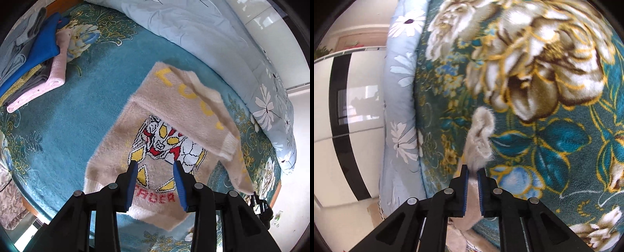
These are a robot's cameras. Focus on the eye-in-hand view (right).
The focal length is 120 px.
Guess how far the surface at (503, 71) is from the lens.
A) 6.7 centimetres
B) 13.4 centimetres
B

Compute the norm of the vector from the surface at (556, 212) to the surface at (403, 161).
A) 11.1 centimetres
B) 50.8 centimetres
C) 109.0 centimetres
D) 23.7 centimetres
B

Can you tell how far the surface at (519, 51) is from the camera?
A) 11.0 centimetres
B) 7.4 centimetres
A

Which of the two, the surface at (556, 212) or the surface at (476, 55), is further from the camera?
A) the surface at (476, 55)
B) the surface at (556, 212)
A

